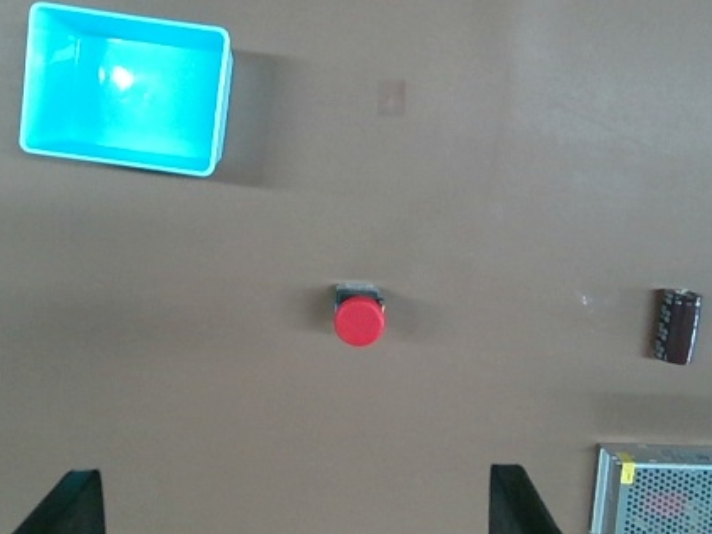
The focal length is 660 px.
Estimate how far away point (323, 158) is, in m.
0.557
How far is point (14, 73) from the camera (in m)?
0.542
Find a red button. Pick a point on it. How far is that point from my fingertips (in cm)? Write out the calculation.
Where the fingertips would meet: at (300, 483), depth ≈ 16.4 cm
Red button: at (361, 316), depth ≈ 50.1 cm
Ahead = object depth - fingertip depth = 50.1 - 16.4 = 33.7 cm
Right of the fingertips ≈ 2.5 cm
Down from the fingertips ≈ 0.0 cm
Distance = sqrt(ahead^2 + right^2 + down^2) = sqrt(33.7^2 + 2.5^2 + 0.0^2) = 33.8 cm
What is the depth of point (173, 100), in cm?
54.9
